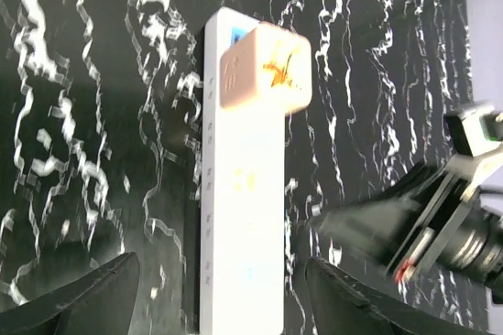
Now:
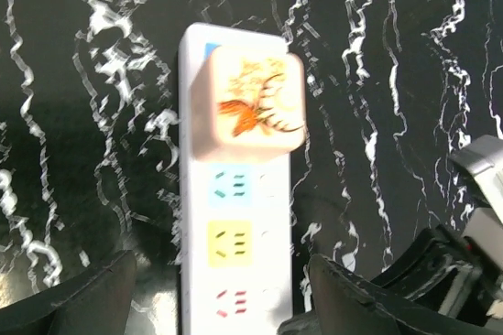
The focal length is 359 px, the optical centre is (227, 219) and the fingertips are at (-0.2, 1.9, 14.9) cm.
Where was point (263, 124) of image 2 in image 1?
[289, 83]
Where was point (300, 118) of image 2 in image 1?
[310, 83]
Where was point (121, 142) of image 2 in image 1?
[158, 92]
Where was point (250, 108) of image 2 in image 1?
[280, 71]
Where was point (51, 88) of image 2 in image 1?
[106, 39]
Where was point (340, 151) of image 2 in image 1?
[312, 127]
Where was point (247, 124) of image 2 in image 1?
[279, 80]
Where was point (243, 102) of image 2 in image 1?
[276, 66]
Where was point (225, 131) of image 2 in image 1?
[266, 83]
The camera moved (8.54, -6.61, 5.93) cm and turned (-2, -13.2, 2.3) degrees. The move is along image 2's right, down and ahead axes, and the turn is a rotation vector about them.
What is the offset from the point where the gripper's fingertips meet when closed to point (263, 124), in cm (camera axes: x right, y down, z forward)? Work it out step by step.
In image 1: (289, 83)
Lens distortion: small
Without the rotation = (289, 83) rotated by (2, 13.2, -2.3) degrees = (375, 54)
Parallax in x = 375 - 263 = 112 px
Pixels from centre = 375 - 227 = 148 px
Depth = (focal length * move right - pixels from centre * move ahead) / parallax = (359 * 8.54 - 148 * 5.93) / 112 = (3065.86 - 877.64) / 112 = 2188.22 / 112 = 19.5 cm
Right of the camera = (x - centre x) * depth / focal length = (263 - 227) * 19.5 / 359 = 2.0 cm
Down from the camera = (y - centre y) * depth / focal length = (124 - 219) * 19.5 / 359 = -5.2 cm
Offset = (right, down, depth) - fingertips = (2.0, -5.2, 19.5) - (-0.2, 1.9, 14.9) = (2.2, -7.1, 4.6) cm
Between the fingers? no
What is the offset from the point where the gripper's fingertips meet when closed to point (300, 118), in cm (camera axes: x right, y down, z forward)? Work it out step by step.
In image 1: (310, 83)
Lens distortion: small
Without the rotation = (310, 83) rotated by (2, 13.2, -2.3) degrees = (399, 51)
Parallax in x = 399 - 300 = 99 px
Pixels from centre = 399 - 227 = 172 px
Depth = (focal length * move right - pixels from centre * move ahead) / parallax = (359 * 8.54 - 172 * 5.93) / 99 = (3065.86 - 1019.96) / 99 = 2045.9 / 99 = 20.7 cm
Right of the camera = (x - centre x) * depth / focal length = (300 - 227) * 20.7 / 359 = 4.2 cm
Down from the camera = (y - centre y) * depth / focal length = (118 - 219) * 20.7 / 359 = -5.8 cm
Offset = (right, down, depth) - fingertips = (4.2, -5.8, 20.7) - (-0.2, 1.9, 14.9) = (4.4, -7.7, 5.8) cm
Between the fingers? no
